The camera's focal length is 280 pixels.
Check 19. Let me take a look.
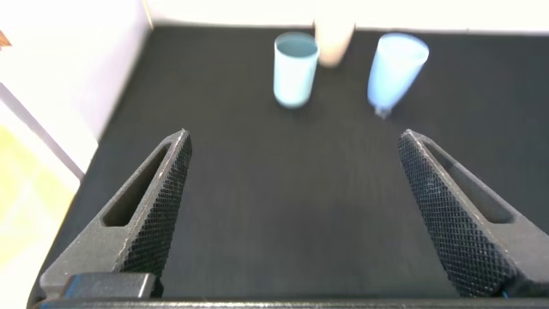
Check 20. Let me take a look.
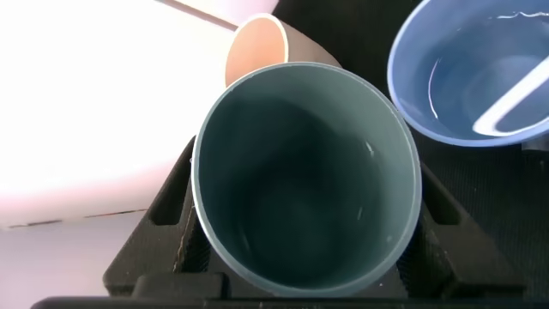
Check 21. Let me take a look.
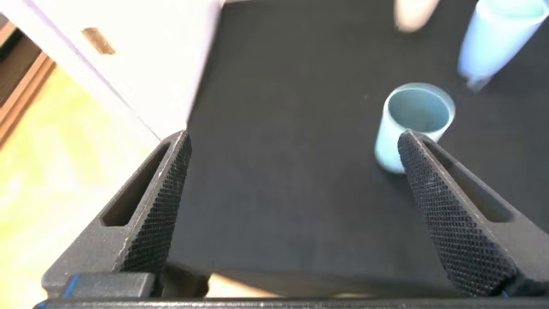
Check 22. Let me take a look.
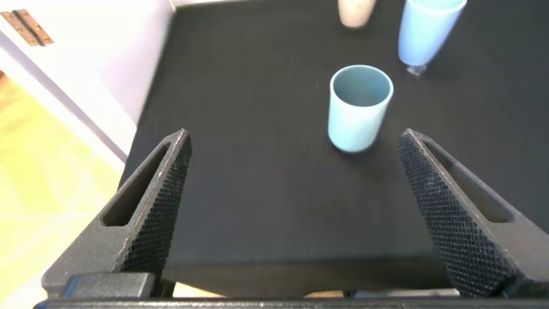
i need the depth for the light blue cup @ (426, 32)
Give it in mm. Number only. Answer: 404
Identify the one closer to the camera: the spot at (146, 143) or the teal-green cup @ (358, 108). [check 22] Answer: teal-green cup @ (358, 108)
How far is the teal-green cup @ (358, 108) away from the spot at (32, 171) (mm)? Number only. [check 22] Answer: 1660
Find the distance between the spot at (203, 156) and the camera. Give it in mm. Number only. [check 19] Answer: 421
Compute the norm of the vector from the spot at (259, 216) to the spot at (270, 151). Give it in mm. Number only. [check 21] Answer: 105
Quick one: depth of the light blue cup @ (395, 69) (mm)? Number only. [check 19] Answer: 425
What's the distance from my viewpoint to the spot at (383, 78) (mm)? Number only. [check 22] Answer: 331
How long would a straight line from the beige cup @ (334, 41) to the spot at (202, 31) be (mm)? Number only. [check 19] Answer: 327
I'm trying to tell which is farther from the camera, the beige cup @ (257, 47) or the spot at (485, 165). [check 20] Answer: beige cup @ (257, 47)
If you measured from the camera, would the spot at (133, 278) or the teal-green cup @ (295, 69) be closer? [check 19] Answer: spot at (133, 278)
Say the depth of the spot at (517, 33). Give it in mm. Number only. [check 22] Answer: 491
